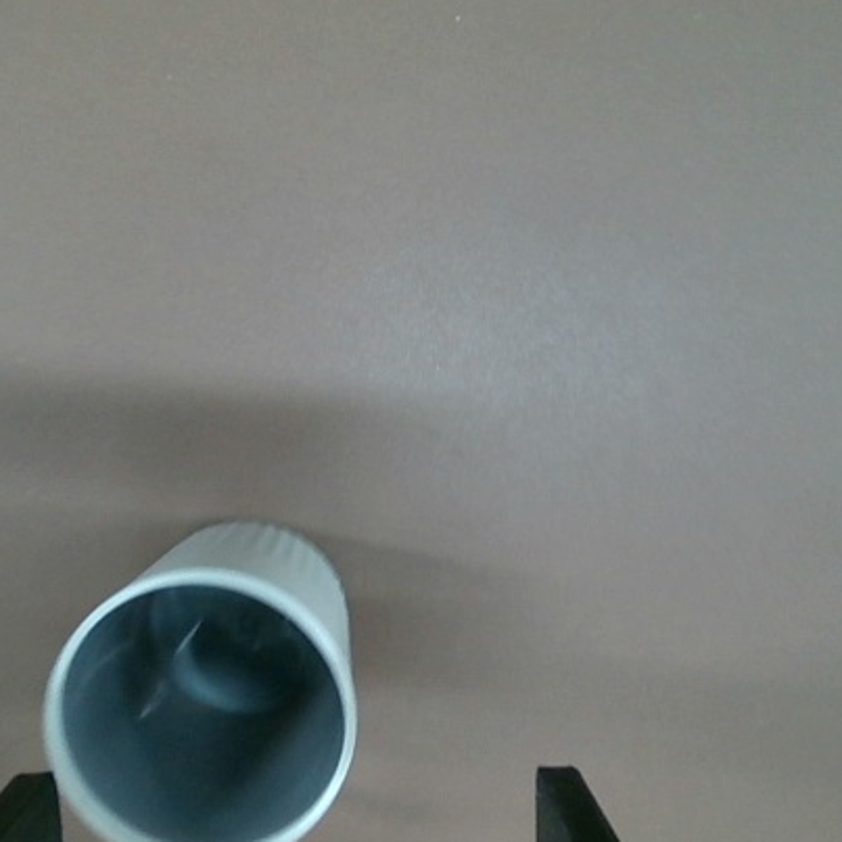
Distance from the end of the fingers to the cup, please.
A. 13 centimeters B. 8 centimeters
Answer: A
